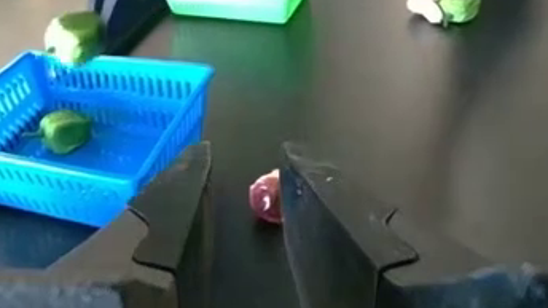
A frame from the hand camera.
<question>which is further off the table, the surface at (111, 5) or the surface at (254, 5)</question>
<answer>the surface at (111, 5)</answer>
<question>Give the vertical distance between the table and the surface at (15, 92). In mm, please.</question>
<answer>roughly 34 mm</answer>
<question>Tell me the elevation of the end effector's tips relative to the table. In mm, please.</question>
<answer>roughly 151 mm</answer>
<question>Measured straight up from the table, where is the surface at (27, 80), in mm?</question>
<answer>roughly 36 mm</answer>
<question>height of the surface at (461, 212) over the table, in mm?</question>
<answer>roughly 0 mm</answer>
